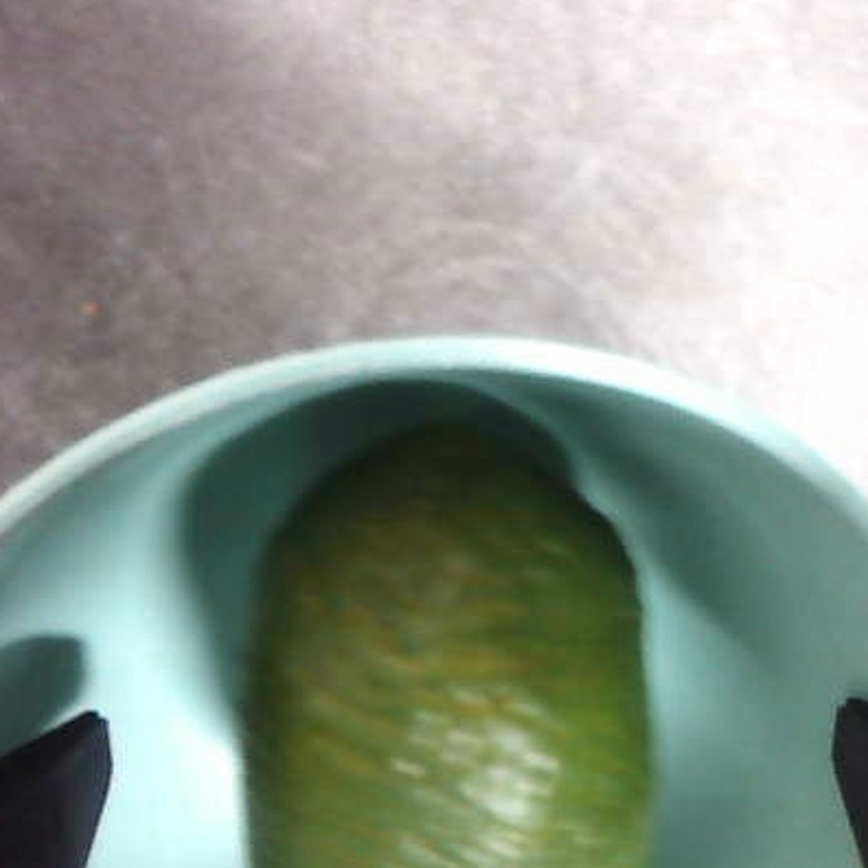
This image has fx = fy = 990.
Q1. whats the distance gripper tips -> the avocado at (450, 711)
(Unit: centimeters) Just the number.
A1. 1.4

